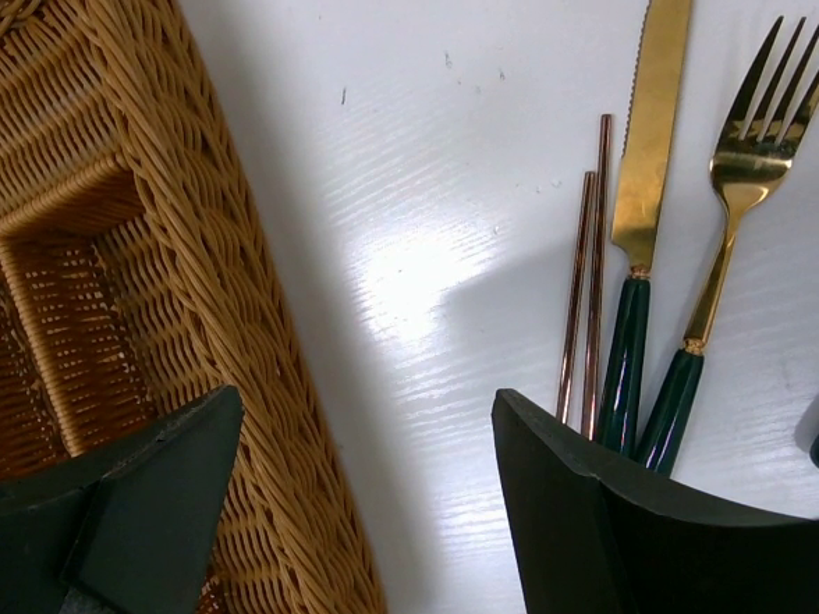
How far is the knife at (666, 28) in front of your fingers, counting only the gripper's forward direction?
The knife at (666, 28) is 11.9 cm ahead.
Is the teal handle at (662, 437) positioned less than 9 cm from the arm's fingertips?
Nope.
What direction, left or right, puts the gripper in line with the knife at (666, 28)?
It's right for the knife at (666, 28).
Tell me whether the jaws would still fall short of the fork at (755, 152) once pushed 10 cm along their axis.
Nope.
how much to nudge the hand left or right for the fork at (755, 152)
Should be 13.1 cm right.
